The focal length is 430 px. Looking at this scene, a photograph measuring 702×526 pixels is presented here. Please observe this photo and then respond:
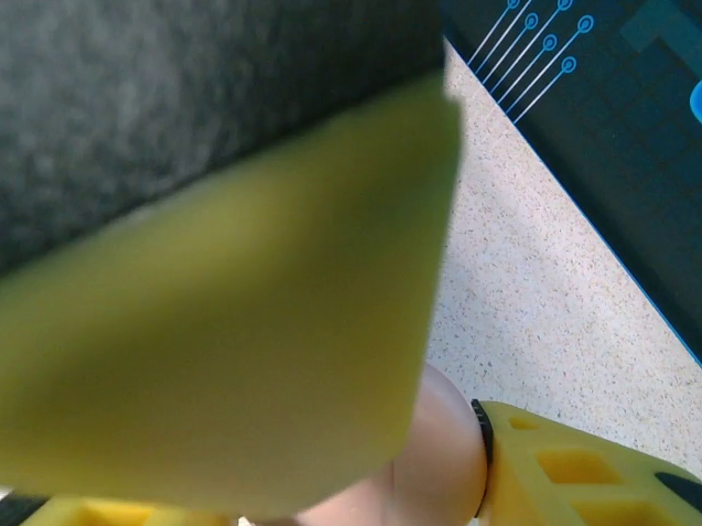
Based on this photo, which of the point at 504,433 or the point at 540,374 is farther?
the point at 540,374

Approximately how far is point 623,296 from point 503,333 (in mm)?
190

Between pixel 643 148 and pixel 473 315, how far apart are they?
0.945ft

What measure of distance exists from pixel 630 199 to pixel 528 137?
0.151 metres

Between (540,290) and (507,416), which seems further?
(540,290)

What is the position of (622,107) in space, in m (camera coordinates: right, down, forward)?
(0.304, -0.174, 0.480)

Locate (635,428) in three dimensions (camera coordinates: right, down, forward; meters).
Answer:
(0.271, 0.157, 0.404)

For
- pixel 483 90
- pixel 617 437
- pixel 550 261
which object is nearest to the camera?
pixel 617 437

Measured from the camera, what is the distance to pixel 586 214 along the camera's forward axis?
0.551 metres

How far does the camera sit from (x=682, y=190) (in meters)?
0.460

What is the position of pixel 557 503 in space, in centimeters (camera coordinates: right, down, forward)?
(2.6, 3.1, 5.4)

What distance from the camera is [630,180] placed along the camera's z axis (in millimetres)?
498

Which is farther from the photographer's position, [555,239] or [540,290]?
[555,239]

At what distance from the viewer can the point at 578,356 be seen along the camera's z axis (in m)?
0.420

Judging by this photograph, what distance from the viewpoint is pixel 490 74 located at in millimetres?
590

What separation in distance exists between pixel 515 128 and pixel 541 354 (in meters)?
0.306

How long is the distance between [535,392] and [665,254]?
0.263 metres

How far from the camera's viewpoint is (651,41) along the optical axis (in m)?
0.439

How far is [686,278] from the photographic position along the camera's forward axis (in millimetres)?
488

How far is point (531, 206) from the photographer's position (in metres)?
0.499

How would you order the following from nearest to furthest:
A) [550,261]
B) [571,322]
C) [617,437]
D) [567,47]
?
[617,437], [571,322], [550,261], [567,47]

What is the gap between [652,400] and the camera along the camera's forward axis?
0.428 metres

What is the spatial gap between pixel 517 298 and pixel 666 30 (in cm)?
30.6
